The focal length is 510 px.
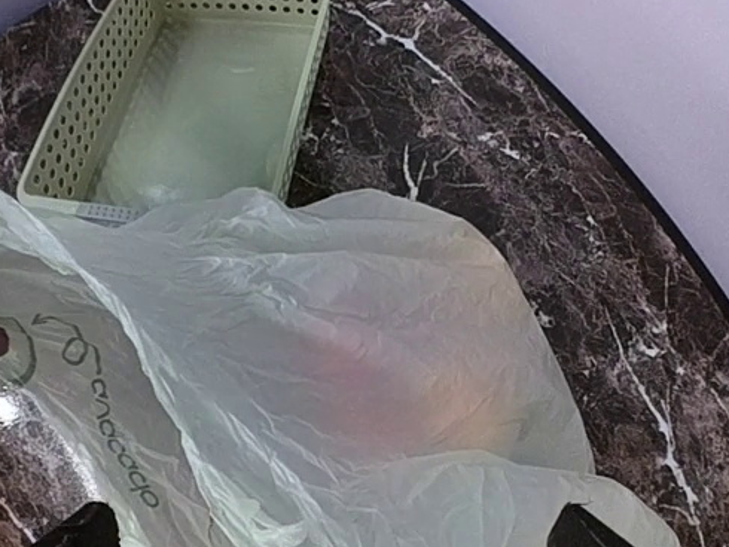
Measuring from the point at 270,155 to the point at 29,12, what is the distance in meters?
0.44

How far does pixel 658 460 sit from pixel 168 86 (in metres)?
0.57

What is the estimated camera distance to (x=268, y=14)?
18.84 inches

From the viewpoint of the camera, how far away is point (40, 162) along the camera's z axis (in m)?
0.35

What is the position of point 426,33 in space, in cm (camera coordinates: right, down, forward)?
(6.8, -25.6, 50.2)

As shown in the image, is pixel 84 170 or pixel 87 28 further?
pixel 87 28

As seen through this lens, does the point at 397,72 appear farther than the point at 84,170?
Yes

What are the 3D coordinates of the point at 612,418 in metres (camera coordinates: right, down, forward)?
(0.206, 0.118, 0.377)

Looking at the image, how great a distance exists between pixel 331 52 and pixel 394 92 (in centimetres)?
8.2

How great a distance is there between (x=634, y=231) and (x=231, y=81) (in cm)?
41.2

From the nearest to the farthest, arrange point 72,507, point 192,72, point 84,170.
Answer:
1. point 72,507
2. point 84,170
3. point 192,72

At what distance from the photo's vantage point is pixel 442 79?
1.574 ft

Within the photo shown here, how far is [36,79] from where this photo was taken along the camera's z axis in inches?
18.23

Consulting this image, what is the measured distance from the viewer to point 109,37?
0.40m

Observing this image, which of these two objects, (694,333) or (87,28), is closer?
(694,333)

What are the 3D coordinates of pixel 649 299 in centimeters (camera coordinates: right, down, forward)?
(25.9, 2.3, 41.4)

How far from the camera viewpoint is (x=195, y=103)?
1.480ft

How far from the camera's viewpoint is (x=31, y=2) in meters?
0.52

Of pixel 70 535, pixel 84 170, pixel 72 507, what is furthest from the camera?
pixel 84 170

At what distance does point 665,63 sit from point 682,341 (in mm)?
248

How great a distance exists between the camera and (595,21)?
40.8cm

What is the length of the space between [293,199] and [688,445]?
1.344ft

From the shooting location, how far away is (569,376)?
1.268ft
